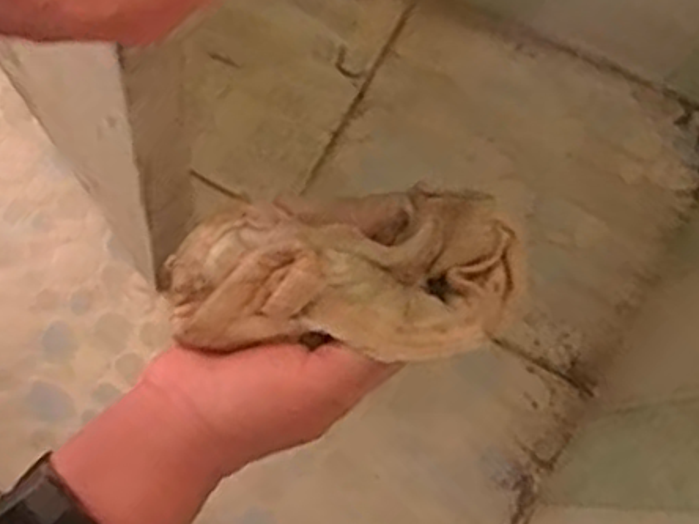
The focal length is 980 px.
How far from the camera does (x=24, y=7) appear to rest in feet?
0.833

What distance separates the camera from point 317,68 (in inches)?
32.87

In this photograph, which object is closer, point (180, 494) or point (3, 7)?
point (3, 7)

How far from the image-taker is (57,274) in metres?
0.777

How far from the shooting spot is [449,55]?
2.789 ft

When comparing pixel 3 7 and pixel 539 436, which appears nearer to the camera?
pixel 3 7

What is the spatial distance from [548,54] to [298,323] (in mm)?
508

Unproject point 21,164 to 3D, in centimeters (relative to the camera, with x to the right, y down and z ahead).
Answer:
(-27.0, -8.1, 79.0)

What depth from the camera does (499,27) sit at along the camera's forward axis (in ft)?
2.780

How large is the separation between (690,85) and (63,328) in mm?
548

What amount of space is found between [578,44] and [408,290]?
467mm

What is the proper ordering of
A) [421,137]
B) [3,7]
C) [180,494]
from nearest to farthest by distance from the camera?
[3,7] < [180,494] < [421,137]

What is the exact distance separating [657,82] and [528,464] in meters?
0.345

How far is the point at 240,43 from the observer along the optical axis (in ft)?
2.711

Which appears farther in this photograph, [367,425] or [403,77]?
[403,77]

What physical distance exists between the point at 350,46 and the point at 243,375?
0.498 metres

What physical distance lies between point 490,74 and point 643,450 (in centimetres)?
35.5

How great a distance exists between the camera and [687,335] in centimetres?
68.1

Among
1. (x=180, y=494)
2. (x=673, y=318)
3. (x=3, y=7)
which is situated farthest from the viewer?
(x=673, y=318)

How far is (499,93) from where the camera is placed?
0.844m

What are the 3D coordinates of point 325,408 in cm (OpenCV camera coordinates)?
(-1.1, 6.3, 42.0)

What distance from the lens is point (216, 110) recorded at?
0.805 metres

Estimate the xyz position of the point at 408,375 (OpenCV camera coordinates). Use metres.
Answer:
(0.045, 0.088, 0.766)
